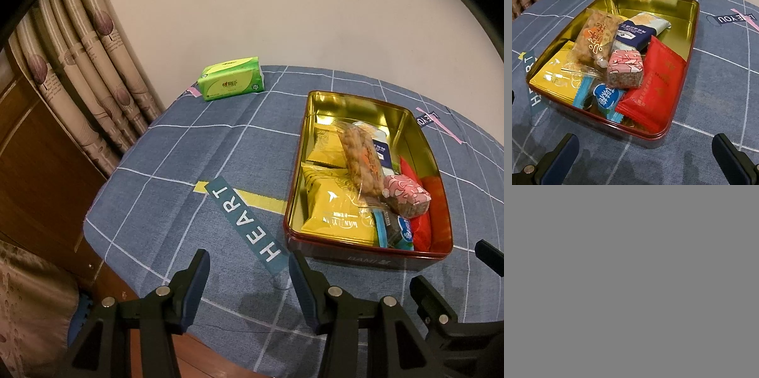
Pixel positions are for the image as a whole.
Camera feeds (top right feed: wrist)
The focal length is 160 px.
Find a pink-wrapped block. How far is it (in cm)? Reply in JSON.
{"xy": [624, 68], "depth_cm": 13.8}
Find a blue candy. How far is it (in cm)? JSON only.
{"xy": [607, 98], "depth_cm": 14.2}
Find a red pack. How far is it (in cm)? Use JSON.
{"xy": [659, 81], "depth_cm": 16.5}
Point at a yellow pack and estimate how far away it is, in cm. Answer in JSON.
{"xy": [553, 73], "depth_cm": 15.7}
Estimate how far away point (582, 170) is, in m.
0.148
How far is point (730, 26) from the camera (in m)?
0.272
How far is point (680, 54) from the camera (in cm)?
23.0
